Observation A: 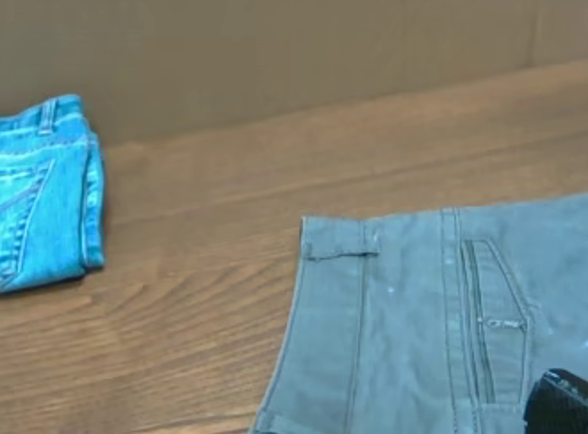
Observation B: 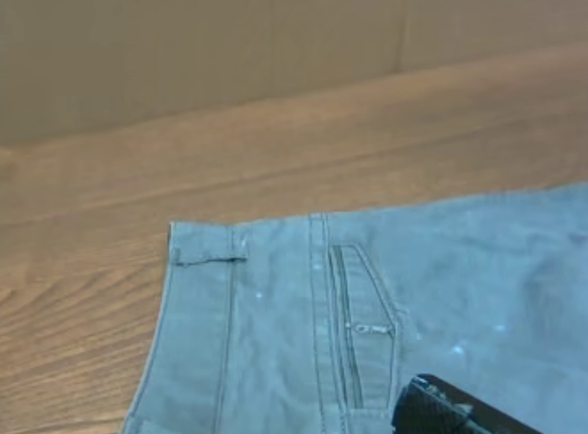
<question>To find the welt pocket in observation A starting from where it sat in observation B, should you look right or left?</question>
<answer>right</answer>
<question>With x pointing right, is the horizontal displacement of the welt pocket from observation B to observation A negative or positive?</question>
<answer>positive</answer>
